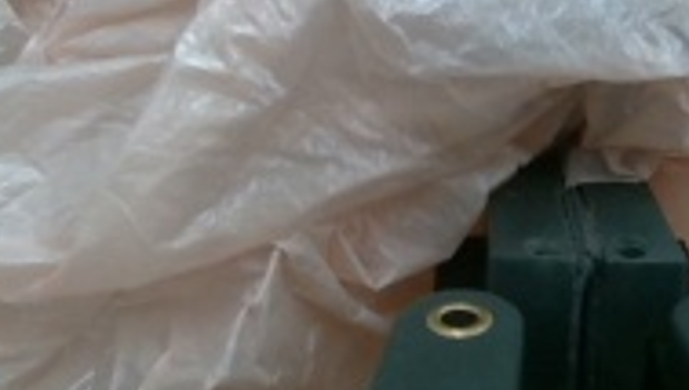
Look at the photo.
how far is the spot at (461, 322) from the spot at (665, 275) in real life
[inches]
about 0.8 inches
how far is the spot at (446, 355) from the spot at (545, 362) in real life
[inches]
about 0.6 inches
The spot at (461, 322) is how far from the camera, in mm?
about 76 millimetres
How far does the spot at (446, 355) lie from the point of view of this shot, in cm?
about 6.9 centimetres
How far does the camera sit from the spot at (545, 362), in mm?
about 79 millimetres
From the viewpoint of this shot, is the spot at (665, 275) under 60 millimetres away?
nope
